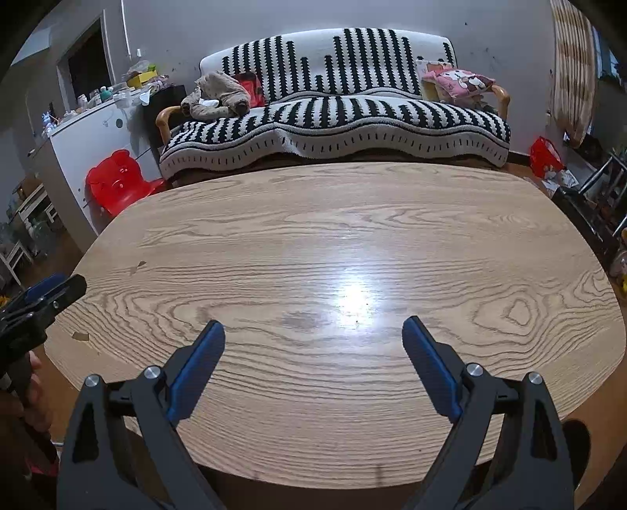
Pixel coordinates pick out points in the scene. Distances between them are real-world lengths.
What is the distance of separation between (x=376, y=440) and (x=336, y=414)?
0.143 ft

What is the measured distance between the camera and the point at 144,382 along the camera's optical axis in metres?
0.060

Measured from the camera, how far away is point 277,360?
8.61 inches

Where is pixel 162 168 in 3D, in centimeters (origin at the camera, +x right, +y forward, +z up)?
(-73.8, 94.6, 42.9)

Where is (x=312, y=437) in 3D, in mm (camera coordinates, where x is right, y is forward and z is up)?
(-2, 163, -152)

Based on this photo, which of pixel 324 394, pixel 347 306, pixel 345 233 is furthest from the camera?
pixel 345 233

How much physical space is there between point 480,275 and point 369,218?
0.597 feet

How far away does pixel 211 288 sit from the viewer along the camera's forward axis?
29.4 centimetres

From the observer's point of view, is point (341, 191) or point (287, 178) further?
point (287, 178)

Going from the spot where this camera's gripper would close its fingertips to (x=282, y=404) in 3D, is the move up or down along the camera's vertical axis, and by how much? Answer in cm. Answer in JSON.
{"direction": "down", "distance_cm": 9.6}

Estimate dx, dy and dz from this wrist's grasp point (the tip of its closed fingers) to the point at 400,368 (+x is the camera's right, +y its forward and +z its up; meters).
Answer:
(0.078, 0.068, -0.067)

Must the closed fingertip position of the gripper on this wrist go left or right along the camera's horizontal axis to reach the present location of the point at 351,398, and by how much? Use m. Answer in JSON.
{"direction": "right", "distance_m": 0.031}

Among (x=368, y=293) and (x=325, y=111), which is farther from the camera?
(x=325, y=111)

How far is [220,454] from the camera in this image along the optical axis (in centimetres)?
15.2

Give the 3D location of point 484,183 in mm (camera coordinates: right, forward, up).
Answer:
(366, 408, 160)

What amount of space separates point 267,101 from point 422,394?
1459mm

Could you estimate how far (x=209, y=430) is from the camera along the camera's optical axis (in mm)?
168

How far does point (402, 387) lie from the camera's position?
184 mm

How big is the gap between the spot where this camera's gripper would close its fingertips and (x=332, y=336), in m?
0.112

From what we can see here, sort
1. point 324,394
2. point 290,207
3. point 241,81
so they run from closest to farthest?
point 324,394, point 290,207, point 241,81

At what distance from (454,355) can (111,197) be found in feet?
4.731

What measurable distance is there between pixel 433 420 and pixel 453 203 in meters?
0.346

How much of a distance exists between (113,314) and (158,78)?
5.374 feet

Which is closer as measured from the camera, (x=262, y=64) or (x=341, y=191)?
(x=341, y=191)

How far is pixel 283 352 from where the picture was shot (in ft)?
0.737

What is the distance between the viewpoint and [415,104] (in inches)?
31.54

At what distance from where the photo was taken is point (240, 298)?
0.278m
